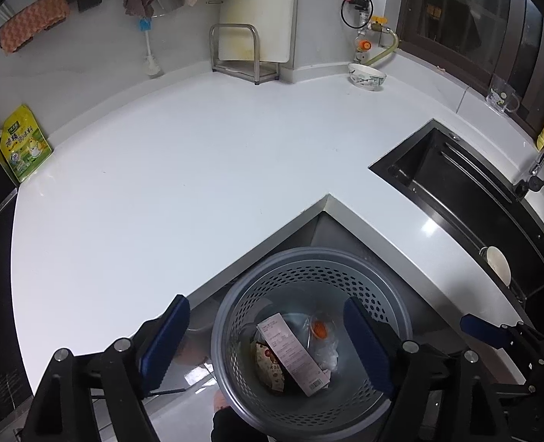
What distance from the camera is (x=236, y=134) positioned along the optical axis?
378mm

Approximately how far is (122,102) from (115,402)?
2.291ft

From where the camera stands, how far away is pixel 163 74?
532mm

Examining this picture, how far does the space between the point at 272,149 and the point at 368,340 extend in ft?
1.046

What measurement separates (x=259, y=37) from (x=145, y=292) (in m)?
0.573

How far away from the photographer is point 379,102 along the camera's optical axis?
525mm

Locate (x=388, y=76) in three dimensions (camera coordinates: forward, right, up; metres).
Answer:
(0.610, 0.389, 0.494)

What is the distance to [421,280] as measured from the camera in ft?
0.790

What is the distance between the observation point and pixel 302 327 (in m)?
0.463

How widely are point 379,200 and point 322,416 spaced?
1.030 feet

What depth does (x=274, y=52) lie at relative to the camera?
1.460ft

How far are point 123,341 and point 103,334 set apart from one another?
17.6 cm

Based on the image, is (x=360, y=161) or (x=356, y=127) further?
(x=356, y=127)

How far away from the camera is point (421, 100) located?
56.7 cm

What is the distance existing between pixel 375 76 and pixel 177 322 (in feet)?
2.293

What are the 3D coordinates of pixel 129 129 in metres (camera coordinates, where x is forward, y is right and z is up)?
(0.409, -0.302, 0.202)

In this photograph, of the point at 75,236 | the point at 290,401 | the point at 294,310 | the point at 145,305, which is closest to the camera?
the point at 145,305

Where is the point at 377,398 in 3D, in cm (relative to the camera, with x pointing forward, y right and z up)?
(21.9, 14.1, -23.0)

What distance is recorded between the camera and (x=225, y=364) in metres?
0.231

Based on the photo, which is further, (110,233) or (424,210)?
(424,210)

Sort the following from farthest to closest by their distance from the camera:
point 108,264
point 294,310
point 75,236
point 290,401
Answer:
point 294,310, point 290,401, point 75,236, point 108,264

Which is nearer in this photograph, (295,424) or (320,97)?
(295,424)

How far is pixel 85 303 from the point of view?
0.634 ft
